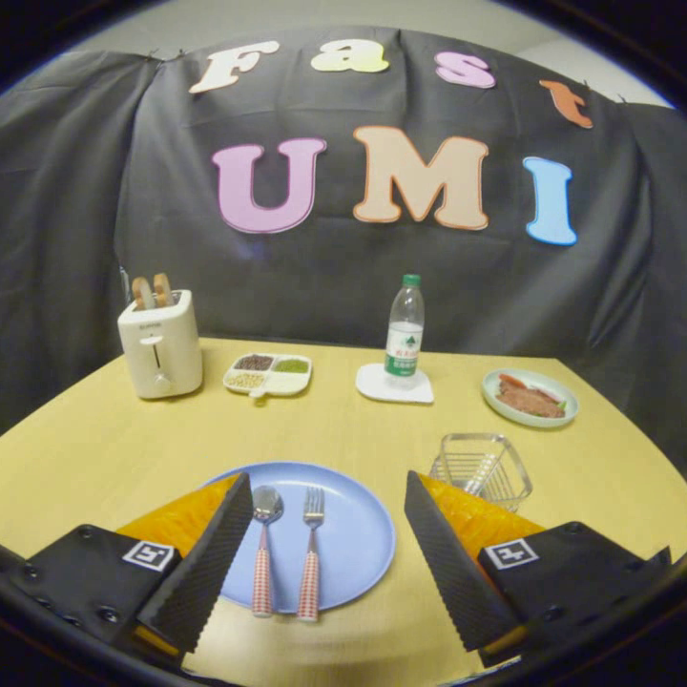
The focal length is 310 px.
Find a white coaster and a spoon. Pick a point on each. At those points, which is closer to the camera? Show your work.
White coaster: pixel (404, 389), depth ≈ 56.8 cm
Spoon: pixel (268, 504), depth ≈ 29.1 cm
Compare the depths: 29.1 < 56.8
Closer to the camera: spoon
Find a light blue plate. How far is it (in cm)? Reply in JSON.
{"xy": [357, 540], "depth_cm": 25.9}
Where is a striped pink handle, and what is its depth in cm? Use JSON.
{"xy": [264, 569], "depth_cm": 20.5}
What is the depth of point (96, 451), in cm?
34.3
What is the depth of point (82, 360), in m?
0.75
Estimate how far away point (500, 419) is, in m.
0.48
